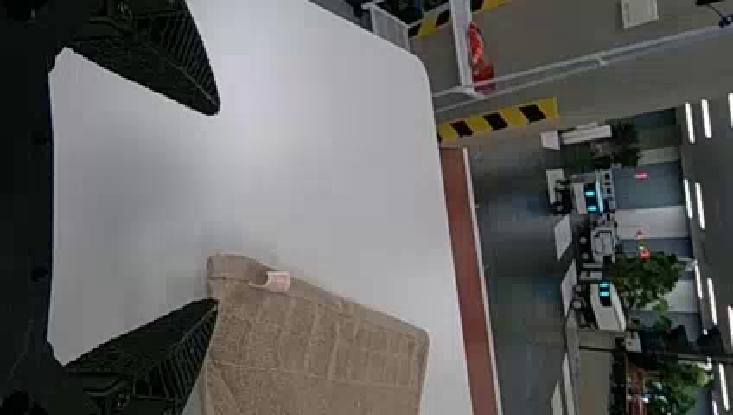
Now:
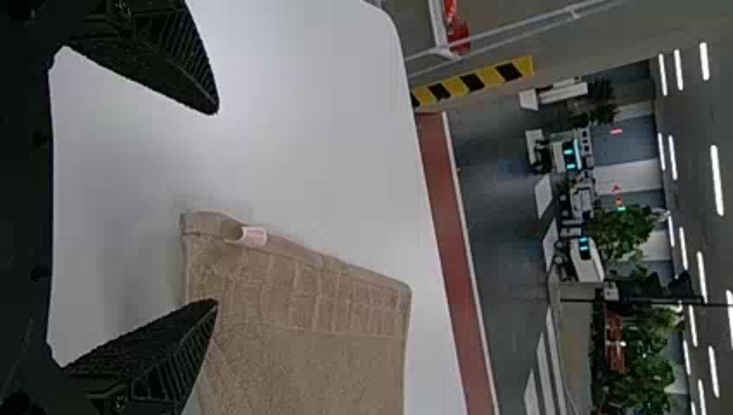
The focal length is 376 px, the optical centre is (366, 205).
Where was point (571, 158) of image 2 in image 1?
[592, 200]
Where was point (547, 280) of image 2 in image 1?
[564, 326]
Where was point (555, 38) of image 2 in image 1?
[581, 83]
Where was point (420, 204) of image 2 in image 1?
[442, 248]
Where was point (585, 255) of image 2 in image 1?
[605, 301]
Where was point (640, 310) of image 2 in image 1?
[665, 365]
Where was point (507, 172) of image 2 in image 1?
[526, 210]
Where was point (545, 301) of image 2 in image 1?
[562, 348]
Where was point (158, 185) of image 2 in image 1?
[189, 226]
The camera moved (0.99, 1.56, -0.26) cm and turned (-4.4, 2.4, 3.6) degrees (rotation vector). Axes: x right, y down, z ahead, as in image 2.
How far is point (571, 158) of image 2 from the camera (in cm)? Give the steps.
Same point in image 1: (592, 200)
Lens distortion: small
Without the rotation = (592, 200) rotated by (4.4, -2.4, -3.6) degrees = (571, 158)
Parallax in x = 571 − 571 = 0 px, too small to triangulate
Estimated depth ≈ 625.7 cm
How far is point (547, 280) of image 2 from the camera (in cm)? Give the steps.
Same point in image 1: (564, 326)
Lens distortion: small
Without the rotation = (564, 326) rotated by (4.4, -2.4, -3.6) degrees = (547, 281)
Parallax in y = 281 − 280 = 1 px, too small to triangulate
Estimated depth ≈ 607.6 cm
